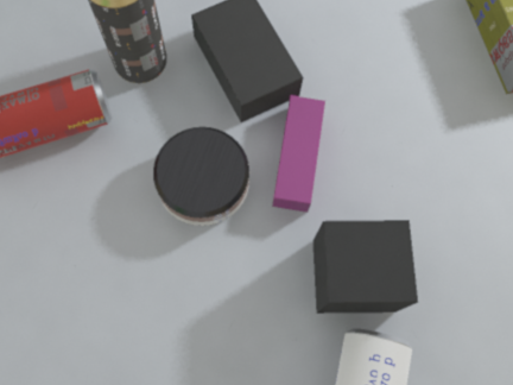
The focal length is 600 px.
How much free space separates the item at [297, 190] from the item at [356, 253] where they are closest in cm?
2.6
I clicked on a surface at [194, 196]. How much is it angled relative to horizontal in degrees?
0
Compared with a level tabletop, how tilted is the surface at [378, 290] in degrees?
0
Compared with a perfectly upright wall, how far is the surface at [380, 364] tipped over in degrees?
89
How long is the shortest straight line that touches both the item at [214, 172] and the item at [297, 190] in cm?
2.4
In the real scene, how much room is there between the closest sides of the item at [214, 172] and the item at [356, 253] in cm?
7.1
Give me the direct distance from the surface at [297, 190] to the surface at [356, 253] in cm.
8.7
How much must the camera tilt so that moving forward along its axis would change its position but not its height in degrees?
73
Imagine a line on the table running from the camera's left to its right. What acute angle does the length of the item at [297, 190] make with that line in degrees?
81
